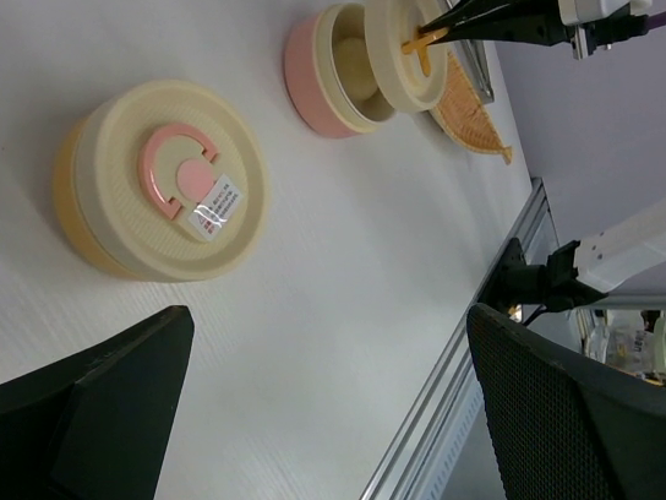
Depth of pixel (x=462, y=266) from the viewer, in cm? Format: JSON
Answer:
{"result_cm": 67.9}
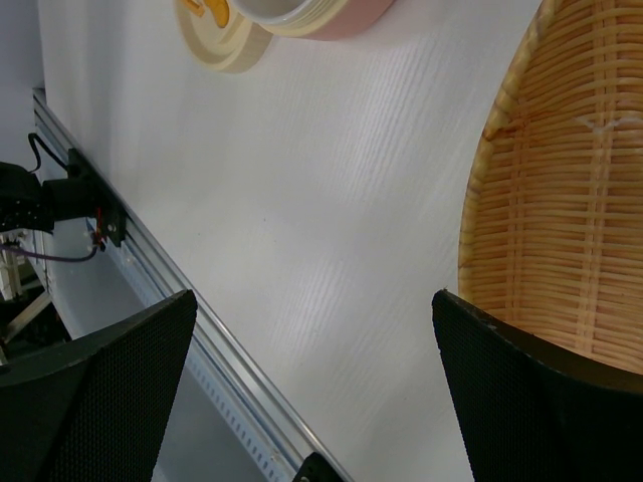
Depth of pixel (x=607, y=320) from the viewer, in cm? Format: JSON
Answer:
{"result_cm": 17.6}
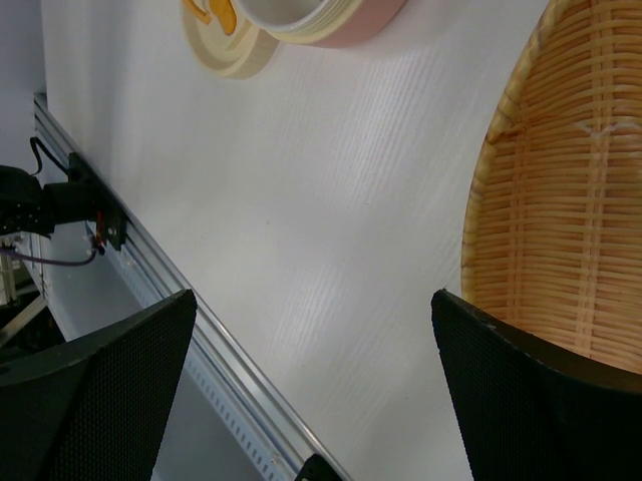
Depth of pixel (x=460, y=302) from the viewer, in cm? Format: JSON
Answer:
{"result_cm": 12.8}
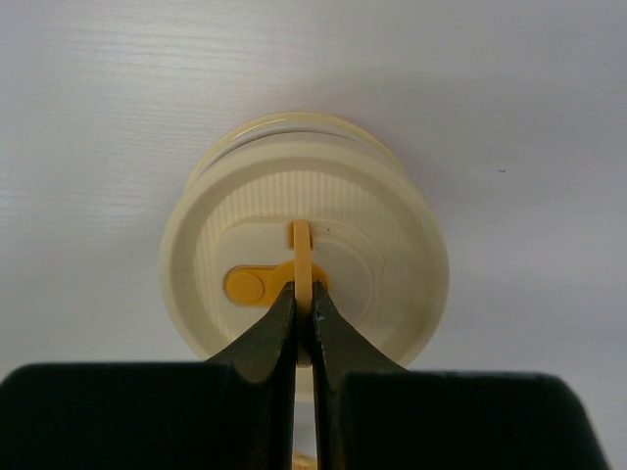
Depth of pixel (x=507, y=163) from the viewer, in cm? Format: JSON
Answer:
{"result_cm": 21.8}
